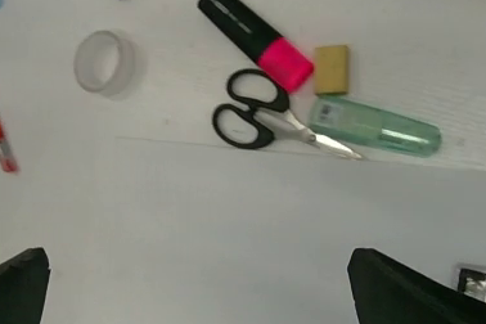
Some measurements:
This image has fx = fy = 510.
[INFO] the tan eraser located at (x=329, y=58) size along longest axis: 3.3 cm
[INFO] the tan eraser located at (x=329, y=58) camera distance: 34.5 cm
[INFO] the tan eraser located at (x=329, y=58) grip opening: 2.2 cm
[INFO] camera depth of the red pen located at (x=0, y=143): 47.7 cm
